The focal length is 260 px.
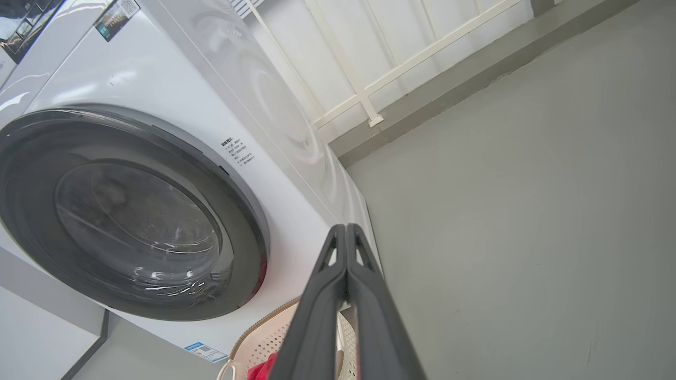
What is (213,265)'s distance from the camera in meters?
0.554

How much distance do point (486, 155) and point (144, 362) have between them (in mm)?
1553

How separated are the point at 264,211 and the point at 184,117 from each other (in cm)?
19.3

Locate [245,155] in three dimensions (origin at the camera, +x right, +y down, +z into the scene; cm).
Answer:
(-14.7, -9.0, 41.3)

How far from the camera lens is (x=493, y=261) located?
0.563m

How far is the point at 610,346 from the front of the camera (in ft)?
1.176

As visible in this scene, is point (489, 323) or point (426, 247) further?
point (426, 247)

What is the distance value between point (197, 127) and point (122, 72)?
114mm

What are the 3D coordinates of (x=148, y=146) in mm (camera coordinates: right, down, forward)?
(-272, -93, 368)

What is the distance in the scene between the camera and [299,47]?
1.241 meters

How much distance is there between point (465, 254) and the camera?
0.614m

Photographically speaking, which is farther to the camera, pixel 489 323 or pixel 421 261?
pixel 421 261

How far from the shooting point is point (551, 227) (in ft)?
1.777

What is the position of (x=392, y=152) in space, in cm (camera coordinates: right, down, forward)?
(25.2, -27.1, 119.7)

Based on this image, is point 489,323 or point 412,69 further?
point 412,69

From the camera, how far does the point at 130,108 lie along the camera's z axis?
1.203ft

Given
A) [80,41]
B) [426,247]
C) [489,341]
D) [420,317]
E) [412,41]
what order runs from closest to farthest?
[80,41] → [489,341] → [420,317] → [426,247] → [412,41]

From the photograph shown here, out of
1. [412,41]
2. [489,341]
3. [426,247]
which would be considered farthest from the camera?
[412,41]

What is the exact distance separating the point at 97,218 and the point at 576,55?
1554 millimetres

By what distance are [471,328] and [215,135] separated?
1.855 feet

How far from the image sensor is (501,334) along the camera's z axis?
455 mm

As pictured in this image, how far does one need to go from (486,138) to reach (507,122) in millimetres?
87

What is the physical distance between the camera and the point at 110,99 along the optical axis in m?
0.358
